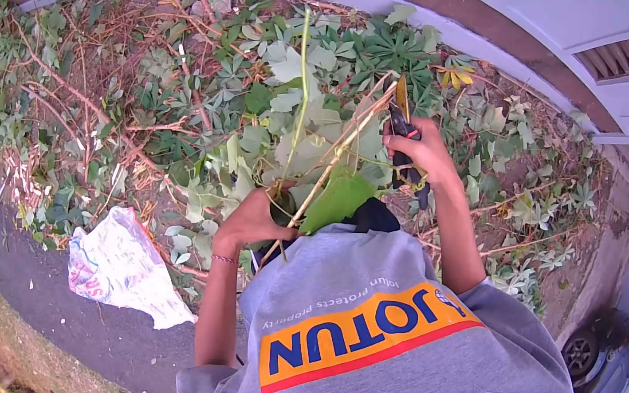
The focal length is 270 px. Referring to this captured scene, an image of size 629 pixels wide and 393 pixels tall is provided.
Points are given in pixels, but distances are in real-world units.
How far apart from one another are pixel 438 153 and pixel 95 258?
1.764 metres

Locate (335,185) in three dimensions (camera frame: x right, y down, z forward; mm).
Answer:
(29, -16, 375)

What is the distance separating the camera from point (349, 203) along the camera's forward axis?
431mm

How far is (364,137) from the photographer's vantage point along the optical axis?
36.8 centimetres

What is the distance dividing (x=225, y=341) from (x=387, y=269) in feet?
0.899

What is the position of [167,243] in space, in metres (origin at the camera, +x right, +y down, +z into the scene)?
(-0.821, 0.264, 1.350)

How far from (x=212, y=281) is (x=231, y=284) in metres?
0.030

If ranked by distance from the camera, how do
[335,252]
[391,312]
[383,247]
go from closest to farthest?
[391,312] < [383,247] < [335,252]

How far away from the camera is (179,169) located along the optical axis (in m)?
1.199

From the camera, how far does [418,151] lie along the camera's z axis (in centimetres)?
32.1

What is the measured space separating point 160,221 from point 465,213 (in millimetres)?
1453

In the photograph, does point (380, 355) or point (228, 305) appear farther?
point (228, 305)

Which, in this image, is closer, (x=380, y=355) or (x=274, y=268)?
(x=380, y=355)

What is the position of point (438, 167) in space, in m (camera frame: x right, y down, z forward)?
(0.158, -0.036, 0.320)

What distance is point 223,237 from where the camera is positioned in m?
0.401

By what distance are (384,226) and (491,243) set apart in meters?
1.576

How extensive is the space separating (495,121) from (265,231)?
62.38 inches

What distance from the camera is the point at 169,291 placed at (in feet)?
4.198

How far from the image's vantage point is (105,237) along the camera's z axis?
119.3 centimetres

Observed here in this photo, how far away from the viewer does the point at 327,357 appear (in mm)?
196

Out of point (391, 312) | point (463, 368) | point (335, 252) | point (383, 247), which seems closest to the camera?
point (463, 368)

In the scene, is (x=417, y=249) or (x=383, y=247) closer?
(x=383, y=247)

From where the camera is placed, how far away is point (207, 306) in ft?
1.222
